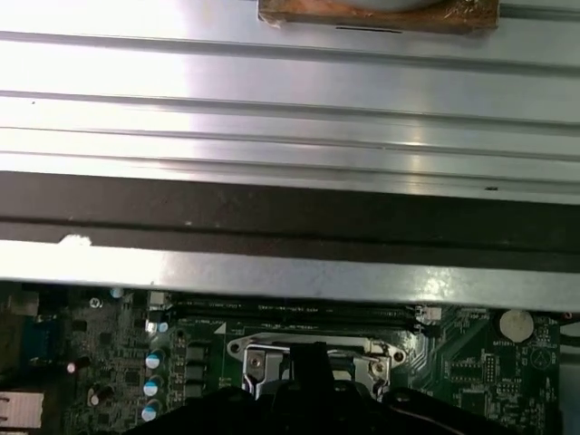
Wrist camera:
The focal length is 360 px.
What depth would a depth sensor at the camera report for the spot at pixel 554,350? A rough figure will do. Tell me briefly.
I'd say 209 millimeters.
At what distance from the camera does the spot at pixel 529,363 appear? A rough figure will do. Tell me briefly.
Maybe 208 millimeters.
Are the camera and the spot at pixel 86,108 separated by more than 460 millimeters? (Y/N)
N
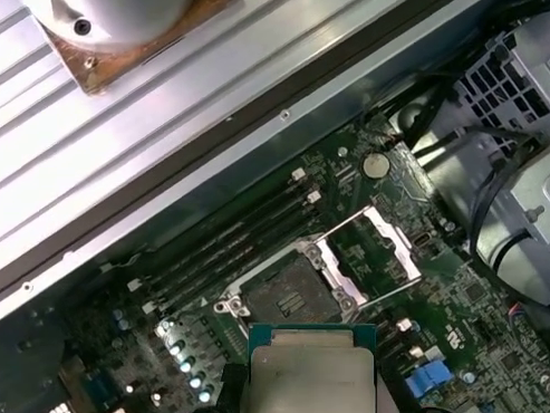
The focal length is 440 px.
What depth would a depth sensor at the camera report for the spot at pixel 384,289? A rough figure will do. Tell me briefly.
I'd say 337 millimeters.
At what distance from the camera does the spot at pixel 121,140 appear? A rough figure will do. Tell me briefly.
Maybe 375 millimeters.
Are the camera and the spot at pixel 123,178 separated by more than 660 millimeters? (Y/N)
N
